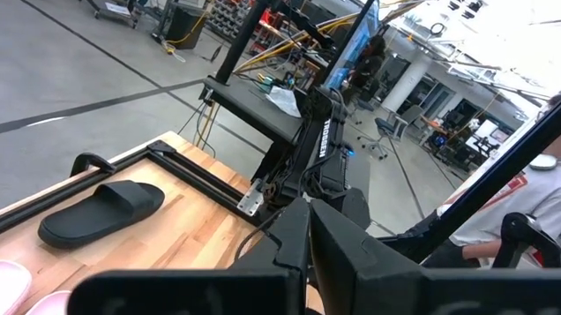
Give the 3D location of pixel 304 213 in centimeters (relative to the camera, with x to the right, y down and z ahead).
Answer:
(0.8, 1.7, 8.9)

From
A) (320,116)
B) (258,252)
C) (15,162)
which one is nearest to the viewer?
(258,252)

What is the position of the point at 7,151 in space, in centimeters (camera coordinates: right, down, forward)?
(-148.2, -3.3, 154.7)

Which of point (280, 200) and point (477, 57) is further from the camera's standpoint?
point (477, 57)

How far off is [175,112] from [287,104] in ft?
6.100

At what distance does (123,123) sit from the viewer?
223.1cm

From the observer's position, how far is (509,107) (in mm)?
4319

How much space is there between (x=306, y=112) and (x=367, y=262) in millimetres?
693

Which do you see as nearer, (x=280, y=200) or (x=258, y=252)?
(x=258, y=252)

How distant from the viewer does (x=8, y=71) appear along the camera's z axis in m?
2.057

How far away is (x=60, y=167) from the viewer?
5.342 ft

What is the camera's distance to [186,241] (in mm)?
625

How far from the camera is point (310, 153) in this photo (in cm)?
69.1

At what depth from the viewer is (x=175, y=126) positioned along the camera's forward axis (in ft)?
8.407

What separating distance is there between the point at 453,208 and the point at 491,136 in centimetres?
492.1

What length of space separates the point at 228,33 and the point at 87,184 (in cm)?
450.9

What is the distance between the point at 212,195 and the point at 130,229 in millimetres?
235

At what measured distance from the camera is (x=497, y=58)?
159.85 inches

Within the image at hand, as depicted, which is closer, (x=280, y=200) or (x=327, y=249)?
(x=327, y=249)

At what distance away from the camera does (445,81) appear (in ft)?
14.836

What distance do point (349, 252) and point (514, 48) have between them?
17.252ft

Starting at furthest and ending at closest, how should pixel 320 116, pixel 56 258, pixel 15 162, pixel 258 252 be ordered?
pixel 15 162 → pixel 320 116 → pixel 56 258 → pixel 258 252

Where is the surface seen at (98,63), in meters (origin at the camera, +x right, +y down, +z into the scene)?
(-1.760, -0.902, 2.755)
